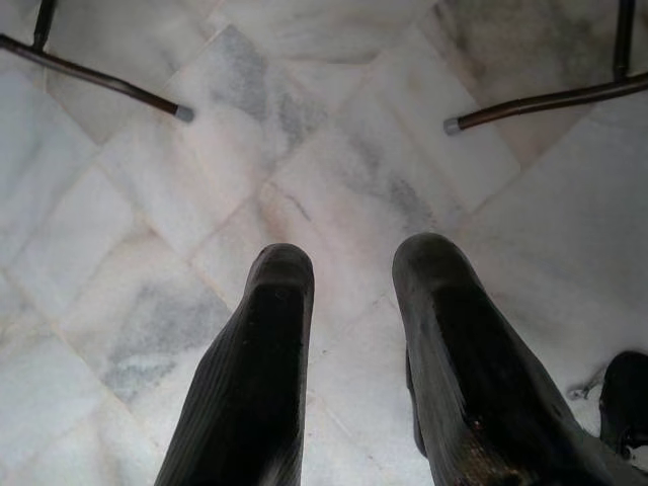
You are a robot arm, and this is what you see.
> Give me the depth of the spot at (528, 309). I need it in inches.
26.0 in.
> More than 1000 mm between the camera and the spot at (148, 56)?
No.
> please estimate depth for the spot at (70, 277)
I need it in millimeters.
767 mm.
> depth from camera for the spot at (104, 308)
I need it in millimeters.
750 mm.
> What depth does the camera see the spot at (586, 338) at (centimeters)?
64.6 cm.
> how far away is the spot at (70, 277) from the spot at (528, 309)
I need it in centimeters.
79.5 cm.
